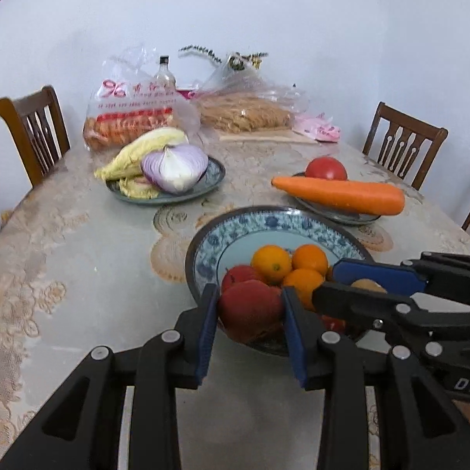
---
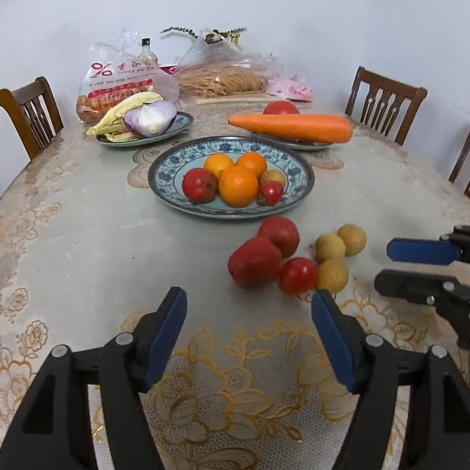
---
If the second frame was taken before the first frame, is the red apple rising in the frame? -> no
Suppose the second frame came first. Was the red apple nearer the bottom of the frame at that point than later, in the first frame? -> no
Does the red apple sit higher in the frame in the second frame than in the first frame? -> yes
